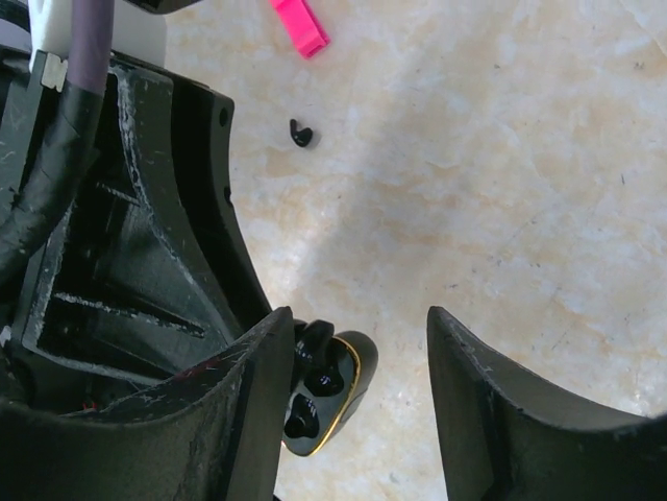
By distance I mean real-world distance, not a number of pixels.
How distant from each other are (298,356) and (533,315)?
0.22 meters

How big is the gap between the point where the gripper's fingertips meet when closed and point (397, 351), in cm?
22.0

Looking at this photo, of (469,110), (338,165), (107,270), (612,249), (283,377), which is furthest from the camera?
(338,165)

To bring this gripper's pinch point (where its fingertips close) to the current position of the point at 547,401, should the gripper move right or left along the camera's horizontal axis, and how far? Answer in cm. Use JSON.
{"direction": "right", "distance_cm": 2.7}

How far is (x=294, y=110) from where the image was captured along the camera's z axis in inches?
16.31

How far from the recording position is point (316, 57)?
411 mm

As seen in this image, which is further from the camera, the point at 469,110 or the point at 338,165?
the point at 338,165

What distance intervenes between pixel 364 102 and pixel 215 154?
234mm

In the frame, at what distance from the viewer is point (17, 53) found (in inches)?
6.39

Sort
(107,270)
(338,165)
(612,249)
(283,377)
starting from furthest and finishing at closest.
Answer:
(338,165) > (612,249) > (107,270) > (283,377)

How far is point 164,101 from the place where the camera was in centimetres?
14.8

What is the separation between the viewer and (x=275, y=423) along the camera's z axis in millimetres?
117

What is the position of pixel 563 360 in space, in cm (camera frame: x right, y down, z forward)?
(16.5, 7.9, 30.8)

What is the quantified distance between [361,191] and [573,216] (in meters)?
0.17

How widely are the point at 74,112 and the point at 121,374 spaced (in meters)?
0.10

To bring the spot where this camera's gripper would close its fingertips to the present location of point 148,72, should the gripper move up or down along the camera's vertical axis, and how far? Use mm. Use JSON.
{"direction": "up", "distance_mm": 75}

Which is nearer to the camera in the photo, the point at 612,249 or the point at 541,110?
the point at 612,249

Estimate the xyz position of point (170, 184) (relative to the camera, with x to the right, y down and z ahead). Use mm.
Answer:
(-53, -22, 154)

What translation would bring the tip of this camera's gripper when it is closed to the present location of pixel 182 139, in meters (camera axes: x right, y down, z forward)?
(-0.067, -0.065, 0.033)

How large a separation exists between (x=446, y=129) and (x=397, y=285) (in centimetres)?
13.2

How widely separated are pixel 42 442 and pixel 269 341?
0.07 meters

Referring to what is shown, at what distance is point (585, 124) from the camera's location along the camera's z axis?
318 millimetres

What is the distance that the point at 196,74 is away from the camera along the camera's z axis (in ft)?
1.51

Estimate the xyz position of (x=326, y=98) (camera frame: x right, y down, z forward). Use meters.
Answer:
(-0.005, -0.135, 0.403)

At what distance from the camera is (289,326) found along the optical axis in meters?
0.13

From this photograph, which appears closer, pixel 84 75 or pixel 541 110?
pixel 84 75

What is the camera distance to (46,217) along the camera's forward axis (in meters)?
0.12
